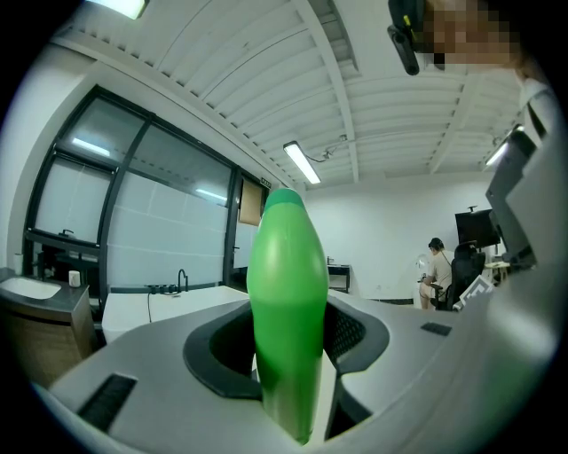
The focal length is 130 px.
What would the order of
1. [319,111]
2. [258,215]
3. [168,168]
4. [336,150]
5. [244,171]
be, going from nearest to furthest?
[168,168] → [319,111] → [336,150] → [244,171] → [258,215]

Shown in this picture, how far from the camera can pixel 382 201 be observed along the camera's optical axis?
94.08 inches

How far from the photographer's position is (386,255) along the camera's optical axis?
7.244 feet

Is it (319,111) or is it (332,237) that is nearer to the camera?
(319,111)

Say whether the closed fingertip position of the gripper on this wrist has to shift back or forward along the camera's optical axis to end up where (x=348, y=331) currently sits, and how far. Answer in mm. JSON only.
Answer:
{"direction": "back", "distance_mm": 46}

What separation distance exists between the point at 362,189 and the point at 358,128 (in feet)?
4.579

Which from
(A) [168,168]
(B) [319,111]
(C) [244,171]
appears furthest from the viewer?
(C) [244,171]

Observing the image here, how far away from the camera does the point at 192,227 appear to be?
154.4 cm

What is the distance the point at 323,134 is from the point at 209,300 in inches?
105.83

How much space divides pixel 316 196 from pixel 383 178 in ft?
5.221

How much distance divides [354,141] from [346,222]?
5.312 feet

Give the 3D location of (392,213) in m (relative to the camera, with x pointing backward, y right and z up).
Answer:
(-2.260, 2.166, 0.238)

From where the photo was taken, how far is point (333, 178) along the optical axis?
9.706 ft

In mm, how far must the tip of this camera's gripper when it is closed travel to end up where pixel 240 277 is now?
2357

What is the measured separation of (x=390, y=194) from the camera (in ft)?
7.653

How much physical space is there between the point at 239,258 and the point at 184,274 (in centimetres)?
101.9

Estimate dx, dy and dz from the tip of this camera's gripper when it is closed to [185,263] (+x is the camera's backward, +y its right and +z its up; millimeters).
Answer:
(-1297, -1249, -430)

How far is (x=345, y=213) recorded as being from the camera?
2749 millimetres

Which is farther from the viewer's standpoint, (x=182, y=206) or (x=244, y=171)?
(x=244, y=171)

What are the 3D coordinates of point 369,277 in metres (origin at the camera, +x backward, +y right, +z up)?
(-2.292, 1.678, -1.051)

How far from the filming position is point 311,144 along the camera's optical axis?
6.629 feet

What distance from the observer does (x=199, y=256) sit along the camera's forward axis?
159.1cm

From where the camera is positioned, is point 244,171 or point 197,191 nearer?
point 197,191

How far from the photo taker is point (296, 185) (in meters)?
3.315

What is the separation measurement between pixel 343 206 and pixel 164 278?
3.285 m

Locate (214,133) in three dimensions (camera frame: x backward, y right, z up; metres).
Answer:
(-1.498, -0.965, 1.260)

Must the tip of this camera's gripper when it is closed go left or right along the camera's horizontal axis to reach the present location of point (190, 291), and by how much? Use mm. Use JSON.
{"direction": "left", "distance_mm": 1154}
